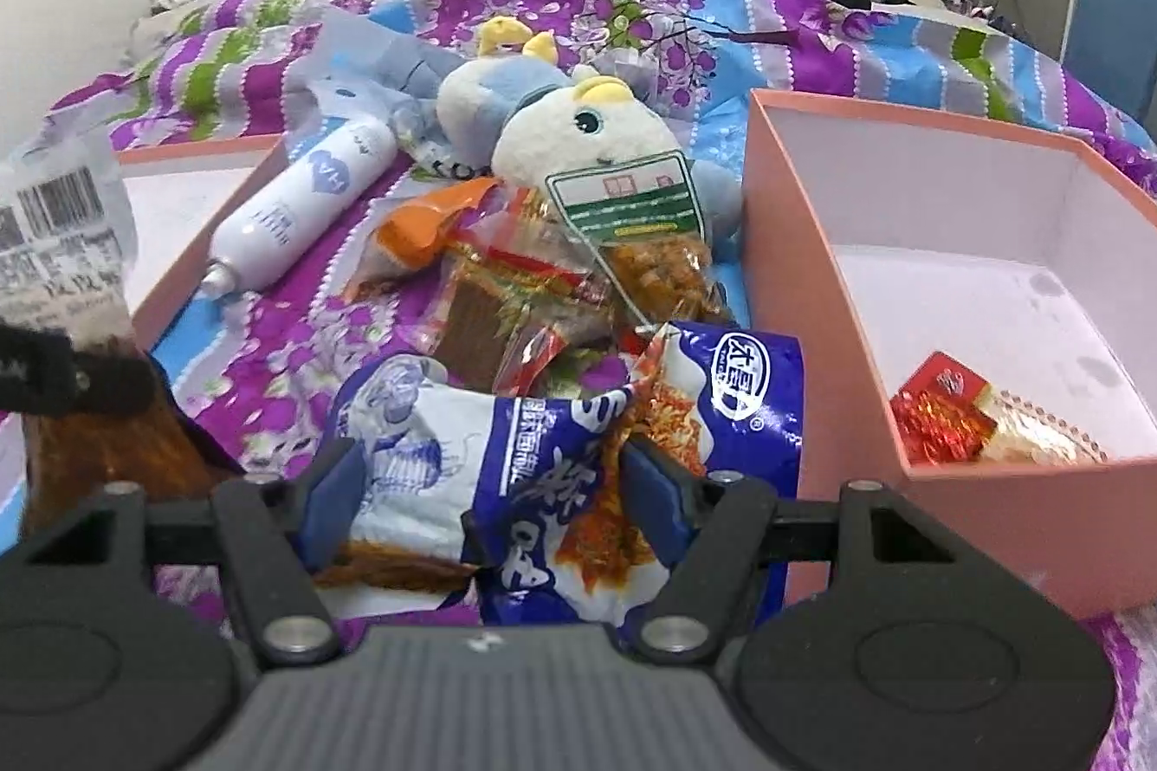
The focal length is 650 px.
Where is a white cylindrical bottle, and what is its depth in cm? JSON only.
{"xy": [268, 234], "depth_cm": 42.8}
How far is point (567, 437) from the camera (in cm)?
12.8
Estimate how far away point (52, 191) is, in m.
0.197
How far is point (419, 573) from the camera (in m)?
0.121
